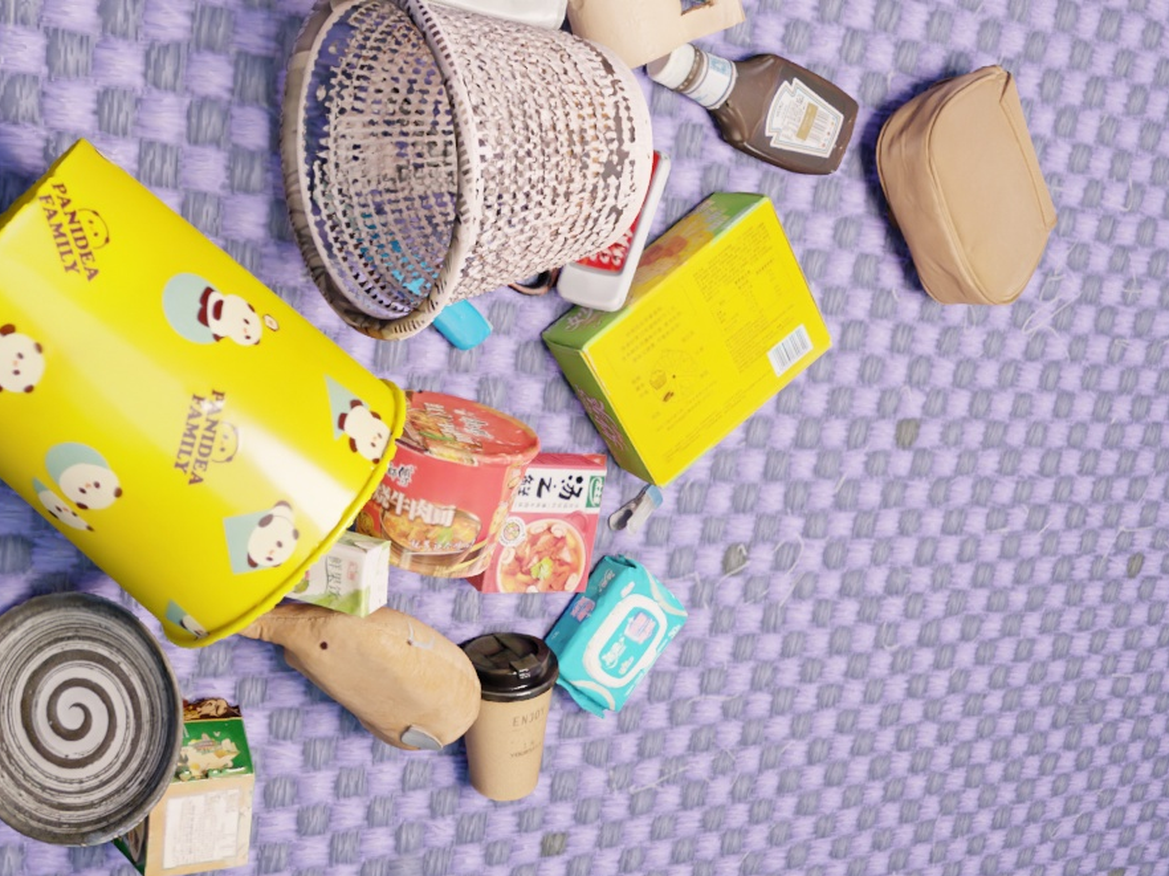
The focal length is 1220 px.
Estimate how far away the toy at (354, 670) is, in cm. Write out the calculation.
Opposite edges: (282, 603), (461, 737)
Actual span parallel to the image plane ≈ 17.3 cm
Span in pixels = sqrt((461 - 282)^2 + (737 - 603)^2) = 224 px
Depth = focal length * actual span / span in pixels = 1220 * 17.3 / 224 = 94.2 cm
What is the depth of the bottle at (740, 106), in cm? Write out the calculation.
Opposite edges: (649, 63), (842, 161)
Actual span parallel to the image plane ≈ 17.9 cm
Span in pixels = sqrt((842 - 649)^2 + (161 - 63)^2) = 216 px
Depth = focal length * actual span / span in pixels = 1220 * 17.9 / 216 = 101.1 cm
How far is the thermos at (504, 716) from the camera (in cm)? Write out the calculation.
Opposite edges: (508, 631), (512, 801)
Actual span parallel to the image plane ≈ 14.5 cm
Span in pixels = sqrt((512 - 508)^2 + (801 - 631)^2) = 170 px
Depth = focal length * actual span / span in pixels = 1220 * 14.5 / 170 = 104.1 cm
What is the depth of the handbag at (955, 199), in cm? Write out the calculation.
Opposite edges: (938, 82), (1008, 304)
Actual span parallel to the image plane ≈ 20.9 cm
Span in pixels = sqrt((1008 - 938)^2 + (304 - 82)^2) = 233 px
Depth = focal length * actual span / span in pixels = 1220 * 20.9 / 233 = 109.4 cm
